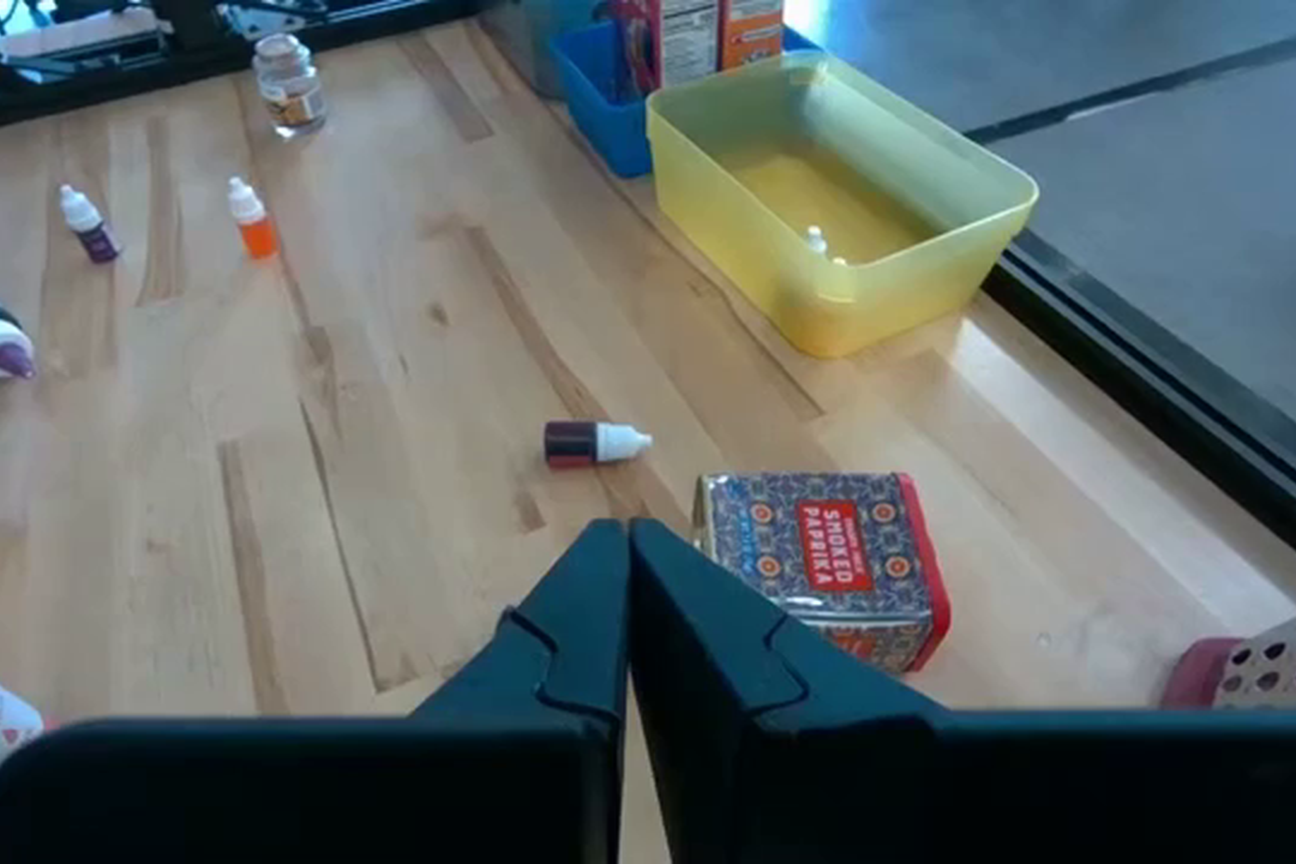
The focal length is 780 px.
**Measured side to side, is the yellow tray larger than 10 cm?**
yes

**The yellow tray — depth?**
50.4 cm

